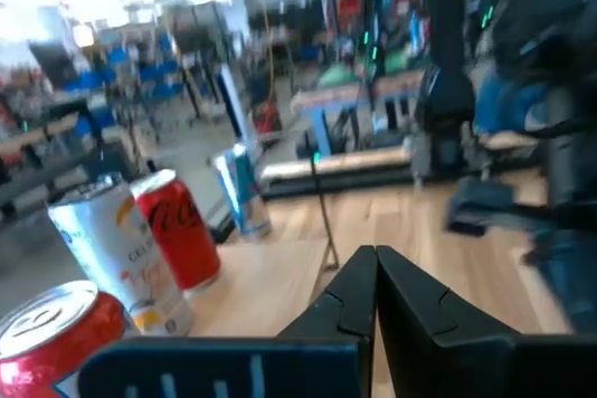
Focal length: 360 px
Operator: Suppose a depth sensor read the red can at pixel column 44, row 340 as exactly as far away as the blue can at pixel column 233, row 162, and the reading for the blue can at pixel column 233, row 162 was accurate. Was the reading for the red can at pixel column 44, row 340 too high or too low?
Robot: too high
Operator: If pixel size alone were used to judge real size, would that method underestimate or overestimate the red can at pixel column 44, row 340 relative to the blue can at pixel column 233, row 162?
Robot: overestimate
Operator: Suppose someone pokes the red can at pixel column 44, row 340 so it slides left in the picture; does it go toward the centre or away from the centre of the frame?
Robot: away from the centre
